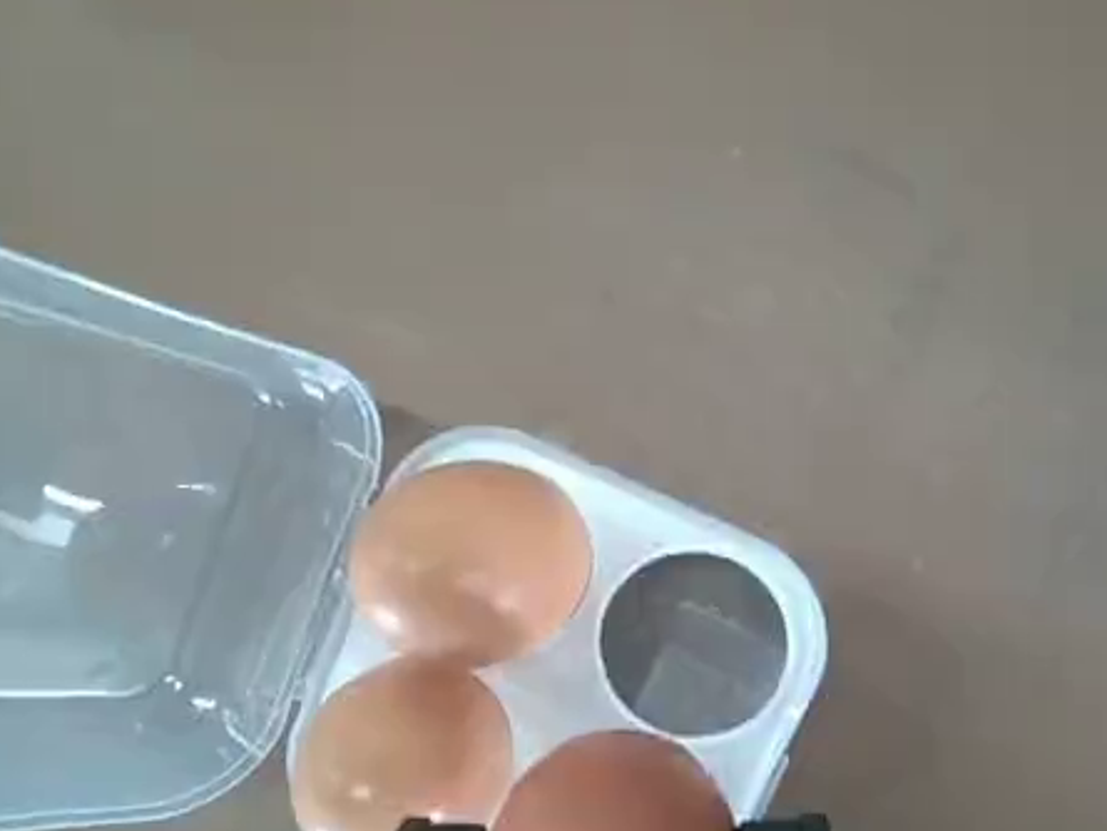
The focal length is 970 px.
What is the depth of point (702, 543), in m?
0.207
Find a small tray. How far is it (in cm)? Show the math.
Position in the image: (695, 643)
Endpoints: (521, 769), (648, 488)
Size in the image = sqrt((648 - 521)^2 + (769 - 488)^2) = 308 px
Actual size ≈ 6.9 cm
Distance from the camera = focal length * actual size / size in the image = 970 * 6.9 / 308 = 21.7 cm
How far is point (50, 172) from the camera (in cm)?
24.4
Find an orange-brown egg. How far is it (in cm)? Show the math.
Position in the image: (406, 742)
Endpoints: (294, 800), (504, 715)
Size in the image = sqrt((504 - 294)^2 + (800 - 715)^2) = 227 px
Actual size ≈ 4.5 cm
Distance from the camera = focal length * actual size / size in the image = 970 * 4.5 / 227 = 19.2 cm
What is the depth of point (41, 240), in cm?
24.6
